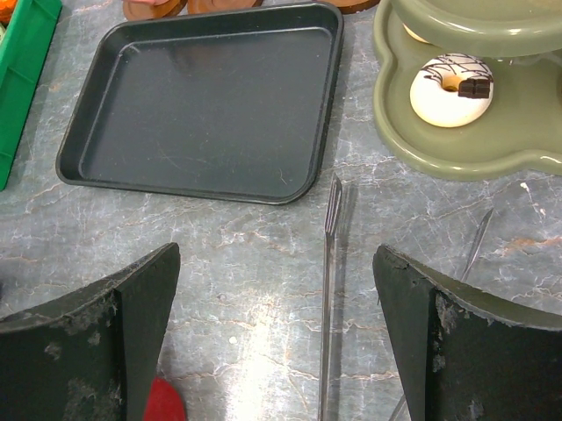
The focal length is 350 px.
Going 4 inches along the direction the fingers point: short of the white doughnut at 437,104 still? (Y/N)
Y
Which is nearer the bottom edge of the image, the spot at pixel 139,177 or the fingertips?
the fingertips
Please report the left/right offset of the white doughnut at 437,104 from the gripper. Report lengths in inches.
right: 5.6 inches
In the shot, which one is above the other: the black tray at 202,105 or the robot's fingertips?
the black tray at 202,105
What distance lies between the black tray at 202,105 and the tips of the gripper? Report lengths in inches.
12.6 inches
